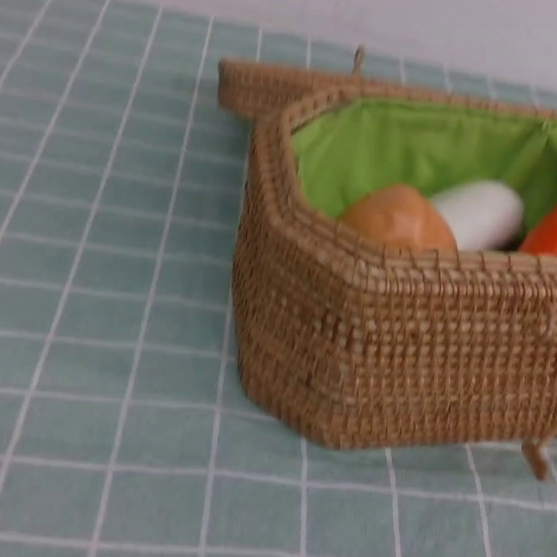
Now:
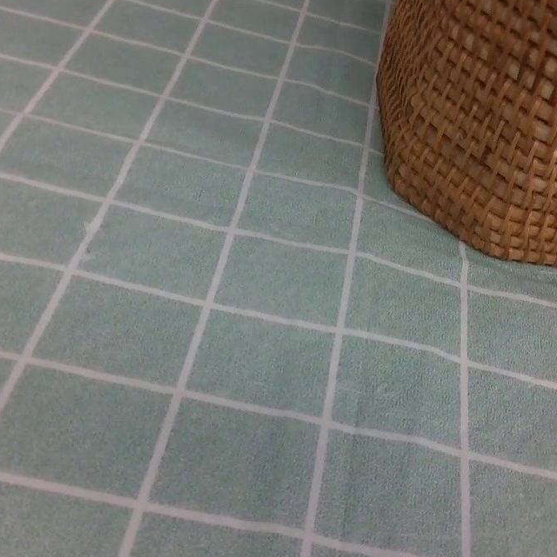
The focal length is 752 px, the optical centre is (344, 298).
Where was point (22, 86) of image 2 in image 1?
out of view
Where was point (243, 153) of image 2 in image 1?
[119, 385]
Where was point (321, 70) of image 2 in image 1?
[184, 282]
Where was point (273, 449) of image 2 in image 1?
out of view
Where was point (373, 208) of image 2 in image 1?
[229, 422]
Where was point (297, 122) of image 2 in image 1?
[164, 343]
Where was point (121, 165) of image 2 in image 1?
[16, 419]
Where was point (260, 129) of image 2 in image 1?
[133, 357]
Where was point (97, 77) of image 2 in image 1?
out of view
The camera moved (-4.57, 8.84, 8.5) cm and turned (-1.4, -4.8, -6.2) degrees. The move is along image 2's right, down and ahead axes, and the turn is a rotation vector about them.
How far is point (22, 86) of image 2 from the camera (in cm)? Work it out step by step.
Same point in image 1: out of view, so can't triangulate
Depth: about 32.6 cm
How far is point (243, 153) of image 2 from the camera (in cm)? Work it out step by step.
Same point in image 1: (119, 385)
Lens distortion: small
With the camera's turn undone = (119, 385) rotated by (1.4, 4.8, 6.2) degrees = (180, 344)
Parallax in y = 344 - 153 = 191 px
Pixels from centre = 344 - 298 = 46 px
Depth = (focal length * move down - pixels from centre * move ahead) / parallax = (752 * 8.84 - 46 * 8.5) / 191 = (6647.68 - 391) / 191 = 6256.68 / 191 = 32.8 cm
